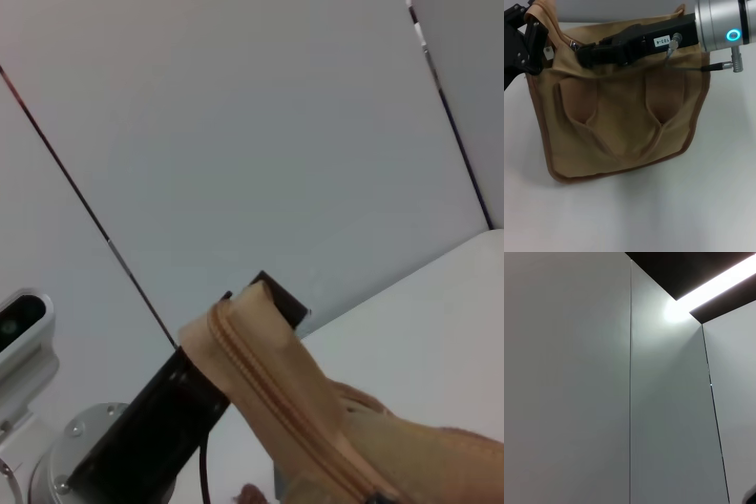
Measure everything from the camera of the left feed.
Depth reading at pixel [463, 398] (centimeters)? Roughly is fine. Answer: That's 55 centimetres.
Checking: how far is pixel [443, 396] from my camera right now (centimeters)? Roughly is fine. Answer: Depth: 56 centimetres.
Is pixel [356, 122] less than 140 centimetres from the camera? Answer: Yes
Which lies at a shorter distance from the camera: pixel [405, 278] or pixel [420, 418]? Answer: I'd say pixel [420, 418].
